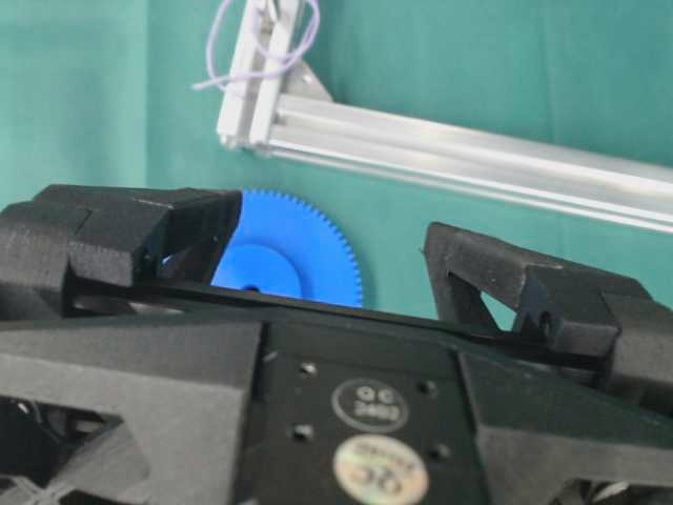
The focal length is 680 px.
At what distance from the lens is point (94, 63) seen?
1.375ft

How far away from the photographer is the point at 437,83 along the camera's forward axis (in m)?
0.39

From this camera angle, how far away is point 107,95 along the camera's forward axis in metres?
0.41

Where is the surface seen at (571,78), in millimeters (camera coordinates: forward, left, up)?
(371, -130, 100)

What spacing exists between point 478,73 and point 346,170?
0.09 metres

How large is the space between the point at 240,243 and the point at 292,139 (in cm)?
6.4

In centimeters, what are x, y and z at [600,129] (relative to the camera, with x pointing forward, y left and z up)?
(36.4, -14.3, 7.0)

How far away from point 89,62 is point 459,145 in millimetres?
232

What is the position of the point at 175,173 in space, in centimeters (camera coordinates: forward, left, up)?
(40.3, 9.3, 5.2)

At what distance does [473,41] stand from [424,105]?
0.148ft

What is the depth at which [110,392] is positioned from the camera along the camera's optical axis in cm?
8.7

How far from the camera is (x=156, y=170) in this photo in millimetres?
405

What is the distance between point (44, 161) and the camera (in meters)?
0.42

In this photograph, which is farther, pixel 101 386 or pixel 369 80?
pixel 369 80

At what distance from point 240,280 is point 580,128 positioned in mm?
201

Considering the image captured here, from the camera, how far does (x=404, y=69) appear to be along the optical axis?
389mm

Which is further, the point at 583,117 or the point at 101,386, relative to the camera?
the point at 583,117

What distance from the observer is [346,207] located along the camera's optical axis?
1.252 feet

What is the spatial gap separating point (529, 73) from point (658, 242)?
0.373 ft

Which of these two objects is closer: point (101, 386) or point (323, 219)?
point (101, 386)

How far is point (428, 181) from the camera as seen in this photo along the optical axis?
0.37 m
